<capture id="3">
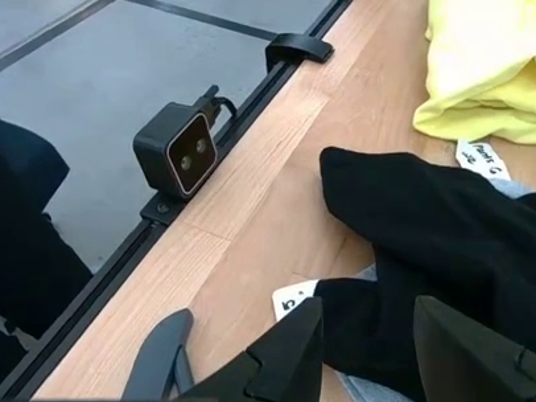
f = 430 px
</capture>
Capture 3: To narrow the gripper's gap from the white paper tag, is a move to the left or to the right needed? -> Right
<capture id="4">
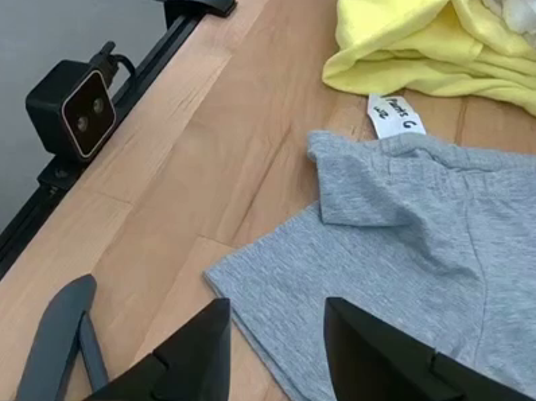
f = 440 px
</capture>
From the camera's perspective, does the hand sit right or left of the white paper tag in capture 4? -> Left
